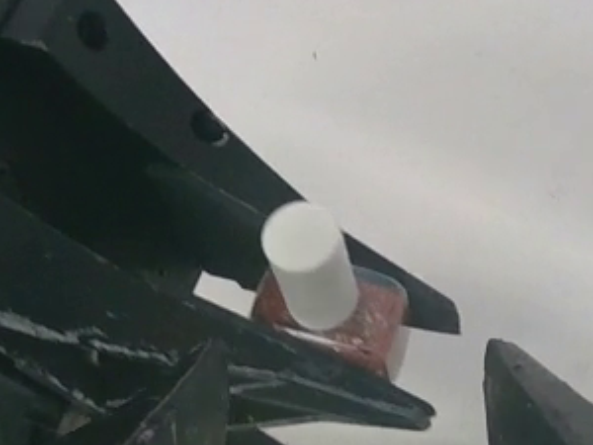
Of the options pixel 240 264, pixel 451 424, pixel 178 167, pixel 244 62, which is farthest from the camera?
pixel 244 62

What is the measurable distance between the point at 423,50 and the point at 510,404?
47.0cm

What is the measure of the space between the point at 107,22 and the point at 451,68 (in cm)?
41.2

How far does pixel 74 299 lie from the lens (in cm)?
15.4

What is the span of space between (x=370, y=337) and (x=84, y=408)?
7.0cm

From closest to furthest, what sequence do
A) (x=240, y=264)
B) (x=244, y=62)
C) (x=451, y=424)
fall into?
(x=240, y=264)
(x=451, y=424)
(x=244, y=62)

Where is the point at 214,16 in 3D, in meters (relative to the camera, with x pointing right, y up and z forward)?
(-0.068, 0.175, 0.678)

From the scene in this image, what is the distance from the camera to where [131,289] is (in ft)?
0.53

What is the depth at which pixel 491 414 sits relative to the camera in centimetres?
13.7

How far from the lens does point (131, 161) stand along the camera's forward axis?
7.19 inches

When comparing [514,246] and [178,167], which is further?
[514,246]

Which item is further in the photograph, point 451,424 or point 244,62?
point 244,62

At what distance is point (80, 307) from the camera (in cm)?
15.5

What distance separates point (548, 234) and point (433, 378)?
118 millimetres

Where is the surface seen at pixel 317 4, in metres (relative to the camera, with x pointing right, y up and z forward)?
(0.018, 0.171, 0.621)

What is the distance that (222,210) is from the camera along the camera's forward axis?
7.35 inches

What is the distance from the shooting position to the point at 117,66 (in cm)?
16.5

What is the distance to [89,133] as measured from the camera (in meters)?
0.18

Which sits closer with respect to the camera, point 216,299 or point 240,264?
point 240,264

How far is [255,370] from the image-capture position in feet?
0.57

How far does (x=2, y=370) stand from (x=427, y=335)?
356 millimetres

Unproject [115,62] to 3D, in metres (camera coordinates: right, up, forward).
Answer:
(-0.037, 0.033, 0.165)

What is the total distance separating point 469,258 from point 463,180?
5.4cm
